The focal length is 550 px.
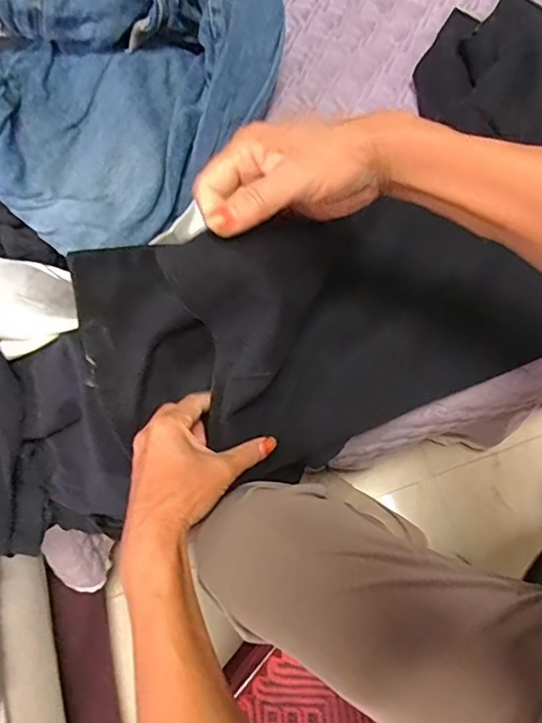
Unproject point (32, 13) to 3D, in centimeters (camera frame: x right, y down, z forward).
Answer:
(-19.1, -27.8, 47.9)

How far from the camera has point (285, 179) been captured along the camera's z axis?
32.4 cm

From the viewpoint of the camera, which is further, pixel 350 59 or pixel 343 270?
pixel 350 59

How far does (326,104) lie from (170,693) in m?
0.580

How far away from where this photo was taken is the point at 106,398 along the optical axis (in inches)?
18.85

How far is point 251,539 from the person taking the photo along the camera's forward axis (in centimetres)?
39.2

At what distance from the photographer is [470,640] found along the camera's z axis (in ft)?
1.339

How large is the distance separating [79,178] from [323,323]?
0.815ft

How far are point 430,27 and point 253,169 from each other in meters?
0.452

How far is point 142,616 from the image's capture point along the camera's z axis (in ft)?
1.108

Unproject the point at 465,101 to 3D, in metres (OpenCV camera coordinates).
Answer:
(0.199, -0.261, 0.568)

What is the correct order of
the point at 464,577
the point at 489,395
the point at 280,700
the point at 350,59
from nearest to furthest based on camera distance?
1. the point at 464,577
2. the point at 280,700
3. the point at 489,395
4. the point at 350,59

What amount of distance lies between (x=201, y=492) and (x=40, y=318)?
23.2 cm

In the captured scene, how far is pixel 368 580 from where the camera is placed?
399 millimetres

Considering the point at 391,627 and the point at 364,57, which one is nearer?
the point at 391,627

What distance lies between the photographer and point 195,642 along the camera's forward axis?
13.19 inches

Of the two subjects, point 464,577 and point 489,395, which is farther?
point 489,395

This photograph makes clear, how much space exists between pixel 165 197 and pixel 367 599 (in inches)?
14.96

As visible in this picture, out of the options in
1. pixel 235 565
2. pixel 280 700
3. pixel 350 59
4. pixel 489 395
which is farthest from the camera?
pixel 350 59

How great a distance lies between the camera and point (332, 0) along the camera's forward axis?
2.156 ft

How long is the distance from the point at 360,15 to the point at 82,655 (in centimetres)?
82.2

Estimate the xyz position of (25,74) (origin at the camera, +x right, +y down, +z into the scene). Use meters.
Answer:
(-0.207, -0.241, 0.501)

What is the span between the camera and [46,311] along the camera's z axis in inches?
19.58
